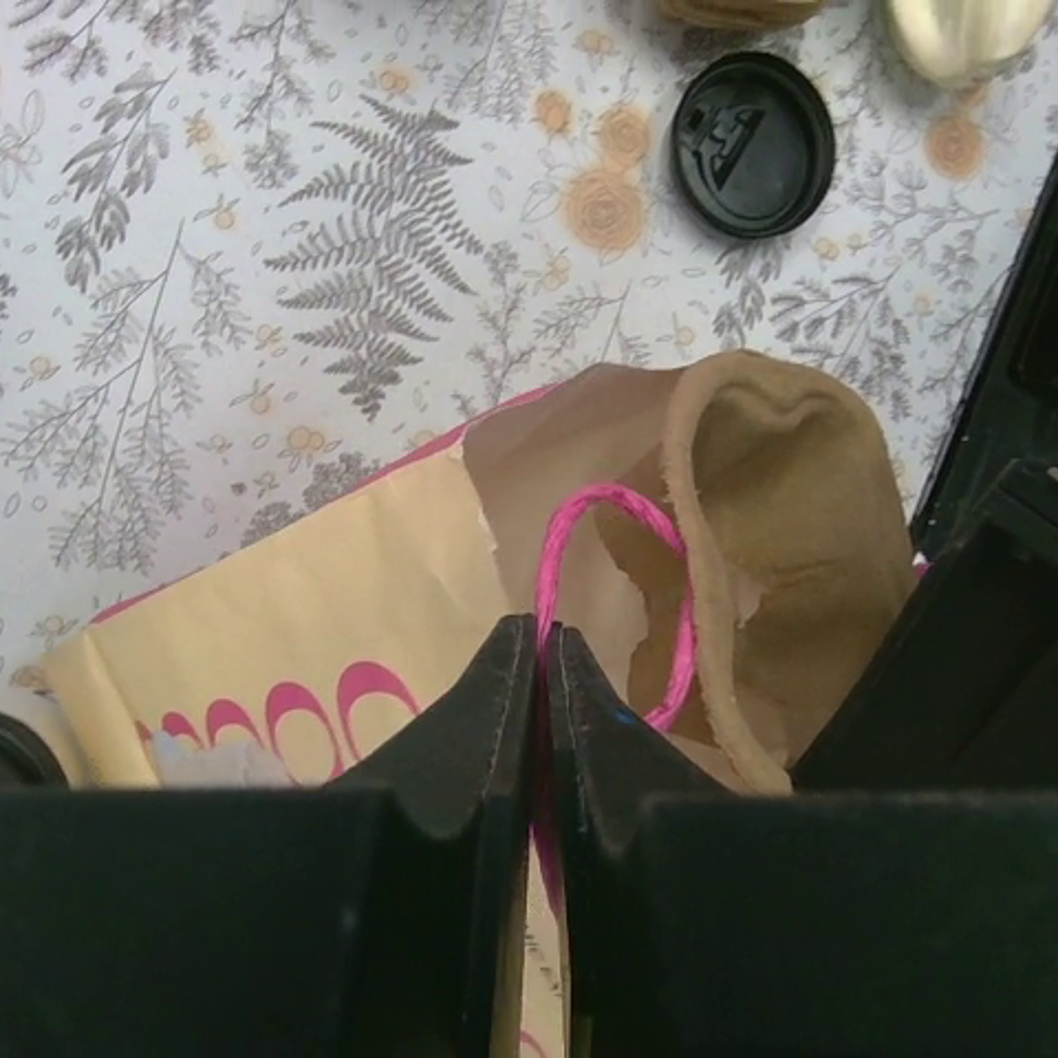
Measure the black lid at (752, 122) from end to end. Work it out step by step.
Real size ≈ 9.2 cm
Edge pixels: (752, 54), (752, 236)
Size in pixels = 236 − 54 = 182 px
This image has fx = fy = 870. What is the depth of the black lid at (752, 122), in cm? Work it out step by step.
Distance = focal length × real size / size in pixels = 870 × 9.2 / 182 = 44.0 cm
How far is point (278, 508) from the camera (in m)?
0.415
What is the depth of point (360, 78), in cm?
42.0
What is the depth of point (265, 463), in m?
0.413
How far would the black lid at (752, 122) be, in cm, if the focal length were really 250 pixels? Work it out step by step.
Distance = focal length × real size / size in pixels = 250 × 9.2 / 182 = 12.6 cm
